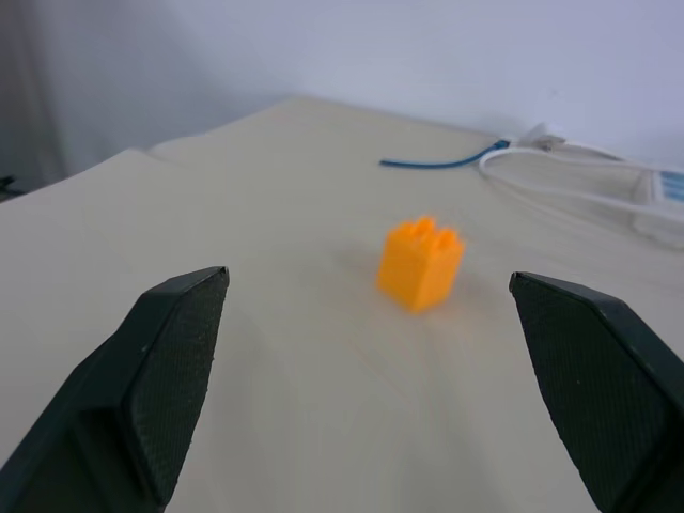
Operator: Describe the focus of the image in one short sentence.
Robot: The image is somewhat blurry, with the tabletop and the things on it looking soft.
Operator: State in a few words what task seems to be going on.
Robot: Reaching to grasp an orange block
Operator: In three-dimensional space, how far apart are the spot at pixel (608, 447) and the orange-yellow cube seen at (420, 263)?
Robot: ~6.3 in.
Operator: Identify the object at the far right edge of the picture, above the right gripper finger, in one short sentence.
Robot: It is a white object with a blue patch, partly cut off by the edge, with a white cord beside it.
